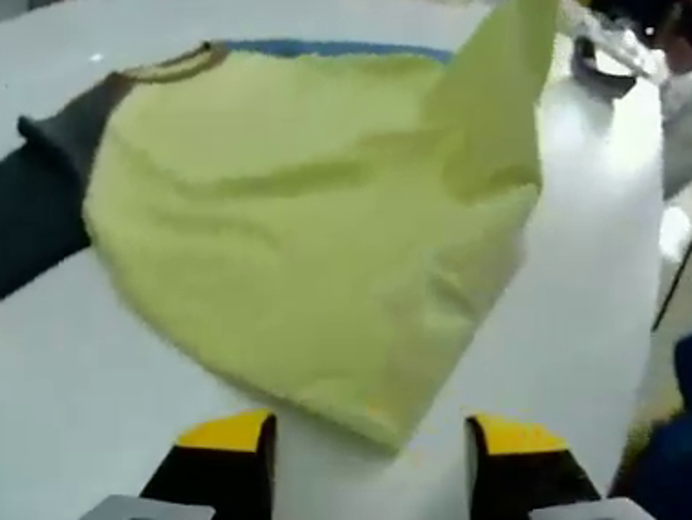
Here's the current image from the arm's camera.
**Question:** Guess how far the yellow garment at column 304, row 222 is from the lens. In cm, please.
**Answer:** 20.9 cm.

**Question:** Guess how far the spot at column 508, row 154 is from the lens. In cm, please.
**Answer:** 23.8 cm.

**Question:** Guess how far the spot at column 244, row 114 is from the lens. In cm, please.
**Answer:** 28.1 cm.

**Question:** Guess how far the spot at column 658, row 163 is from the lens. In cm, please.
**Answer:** 44.1 cm.

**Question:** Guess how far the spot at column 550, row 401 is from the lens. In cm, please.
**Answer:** 16.0 cm.

